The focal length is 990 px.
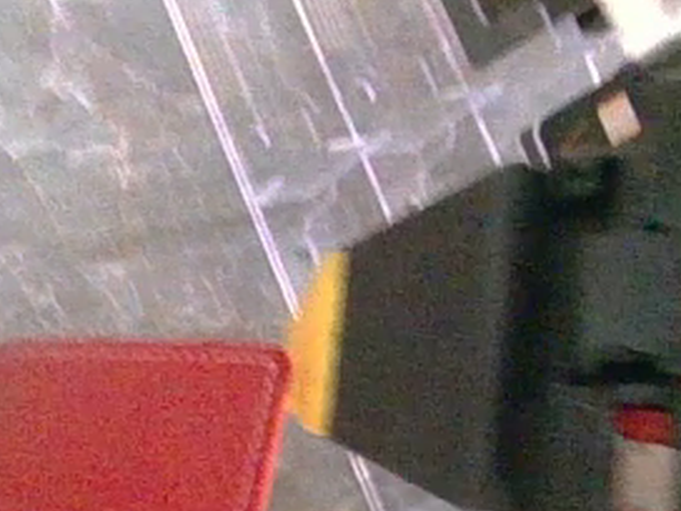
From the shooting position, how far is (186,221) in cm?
27.0

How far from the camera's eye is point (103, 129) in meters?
0.269

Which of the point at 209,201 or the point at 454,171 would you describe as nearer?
the point at 209,201

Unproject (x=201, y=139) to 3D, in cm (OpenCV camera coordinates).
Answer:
(-4.0, -3.2, 28.5)

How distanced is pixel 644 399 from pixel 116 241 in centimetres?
16.1

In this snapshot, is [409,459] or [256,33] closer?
[409,459]

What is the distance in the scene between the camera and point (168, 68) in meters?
0.290

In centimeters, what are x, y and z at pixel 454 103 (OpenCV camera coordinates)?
(3.6, -4.8, 32.8)

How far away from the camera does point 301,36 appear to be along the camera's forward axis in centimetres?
32.3

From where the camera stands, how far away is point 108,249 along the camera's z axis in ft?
0.831

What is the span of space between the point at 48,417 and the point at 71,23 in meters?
0.129

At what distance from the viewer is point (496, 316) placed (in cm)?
16.1

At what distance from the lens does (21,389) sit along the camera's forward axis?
0.200 meters

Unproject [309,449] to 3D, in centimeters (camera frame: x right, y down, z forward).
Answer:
(-0.8, 5.2, 26.0)

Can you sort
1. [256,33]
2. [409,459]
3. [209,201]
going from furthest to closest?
1. [256,33]
2. [209,201]
3. [409,459]

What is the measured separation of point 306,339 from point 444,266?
32mm

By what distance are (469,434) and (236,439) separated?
4.3 cm

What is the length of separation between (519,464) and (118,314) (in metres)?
0.123

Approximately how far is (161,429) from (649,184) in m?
0.097

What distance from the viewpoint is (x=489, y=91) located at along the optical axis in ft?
0.965

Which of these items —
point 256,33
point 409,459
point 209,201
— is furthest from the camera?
point 256,33

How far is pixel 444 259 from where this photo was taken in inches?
6.70
